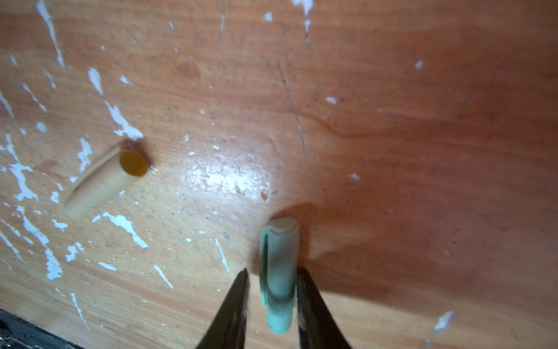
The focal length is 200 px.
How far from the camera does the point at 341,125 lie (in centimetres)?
6.7

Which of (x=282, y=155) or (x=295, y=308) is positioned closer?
(x=282, y=155)

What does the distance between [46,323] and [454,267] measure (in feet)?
1.181

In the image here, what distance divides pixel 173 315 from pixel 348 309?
120 mm

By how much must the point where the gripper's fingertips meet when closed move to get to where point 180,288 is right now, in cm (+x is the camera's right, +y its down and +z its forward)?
(-5.7, 2.0, 3.0)

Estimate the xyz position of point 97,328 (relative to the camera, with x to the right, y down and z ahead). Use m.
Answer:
(-0.161, 0.137, 0.179)

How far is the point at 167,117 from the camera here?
0.082m

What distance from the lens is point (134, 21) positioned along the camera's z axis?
7.2 cm

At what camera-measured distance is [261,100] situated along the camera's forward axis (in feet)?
0.232

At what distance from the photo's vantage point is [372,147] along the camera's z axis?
0.067 m

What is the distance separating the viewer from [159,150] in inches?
3.52

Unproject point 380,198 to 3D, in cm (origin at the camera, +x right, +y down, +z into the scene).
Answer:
(4.0, 1.0, 7.3)

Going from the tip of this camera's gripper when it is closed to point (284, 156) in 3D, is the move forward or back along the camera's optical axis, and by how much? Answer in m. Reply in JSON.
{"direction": "back", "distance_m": 0.018}

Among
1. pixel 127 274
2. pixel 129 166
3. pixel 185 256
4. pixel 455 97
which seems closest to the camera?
pixel 455 97

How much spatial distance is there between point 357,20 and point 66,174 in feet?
0.523

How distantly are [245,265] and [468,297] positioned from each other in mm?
96

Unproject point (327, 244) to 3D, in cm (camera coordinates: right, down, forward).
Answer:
(2.4, 3.1, 8.5)

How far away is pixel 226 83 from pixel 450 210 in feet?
0.296

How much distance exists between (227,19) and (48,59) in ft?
0.289

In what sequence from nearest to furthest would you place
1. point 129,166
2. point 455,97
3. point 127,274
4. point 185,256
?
1. point 455,97
2. point 129,166
3. point 185,256
4. point 127,274

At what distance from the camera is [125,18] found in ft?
0.236

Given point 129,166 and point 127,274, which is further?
point 127,274

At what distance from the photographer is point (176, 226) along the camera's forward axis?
10.5 cm

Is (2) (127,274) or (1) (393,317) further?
(2) (127,274)

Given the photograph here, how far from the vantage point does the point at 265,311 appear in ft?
0.368

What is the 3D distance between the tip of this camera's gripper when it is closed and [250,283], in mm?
18

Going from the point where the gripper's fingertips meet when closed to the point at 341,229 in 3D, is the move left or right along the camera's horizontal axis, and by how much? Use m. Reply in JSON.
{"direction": "right", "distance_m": 0.029}
